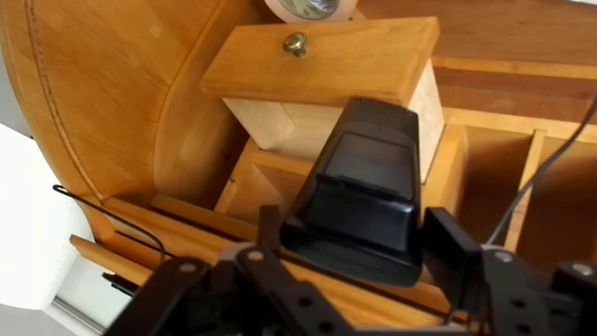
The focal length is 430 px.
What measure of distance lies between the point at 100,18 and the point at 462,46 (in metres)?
0.417

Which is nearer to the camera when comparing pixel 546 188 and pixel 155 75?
pixel 546 188

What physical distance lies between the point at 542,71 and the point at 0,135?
73.1cm

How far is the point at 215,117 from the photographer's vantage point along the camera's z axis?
581 millimetres

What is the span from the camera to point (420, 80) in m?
0.354

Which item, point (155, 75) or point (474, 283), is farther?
point (155, 75)

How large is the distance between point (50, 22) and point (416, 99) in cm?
33.0

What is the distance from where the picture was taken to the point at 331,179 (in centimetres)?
18.3

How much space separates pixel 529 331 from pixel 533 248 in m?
0.423

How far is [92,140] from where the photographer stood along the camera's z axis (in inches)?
17.27

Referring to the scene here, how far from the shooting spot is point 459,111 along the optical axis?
429 mm

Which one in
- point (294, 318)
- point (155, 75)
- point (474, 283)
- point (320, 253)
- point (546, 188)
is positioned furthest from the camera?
point (155, 75)

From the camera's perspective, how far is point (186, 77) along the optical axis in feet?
1.720

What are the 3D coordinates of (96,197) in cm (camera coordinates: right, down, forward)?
(-21.8, 3.2, 45.0)

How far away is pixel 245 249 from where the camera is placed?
126 mm

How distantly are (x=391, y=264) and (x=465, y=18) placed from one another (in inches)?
17.55

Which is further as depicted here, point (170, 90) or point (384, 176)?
point (170, 90)

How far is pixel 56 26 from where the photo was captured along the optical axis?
38.9 cm

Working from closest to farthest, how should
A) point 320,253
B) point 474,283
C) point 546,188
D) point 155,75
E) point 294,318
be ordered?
point 294,318 < point 474,283 < point 320,253 < point 546,188 < point 155,75

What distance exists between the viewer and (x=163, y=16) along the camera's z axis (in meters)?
0.492

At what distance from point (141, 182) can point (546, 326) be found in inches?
18.65

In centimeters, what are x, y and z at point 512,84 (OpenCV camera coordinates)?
(25.9, -10.1, 54.7)

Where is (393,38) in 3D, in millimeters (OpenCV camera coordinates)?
(72, -99, 339)
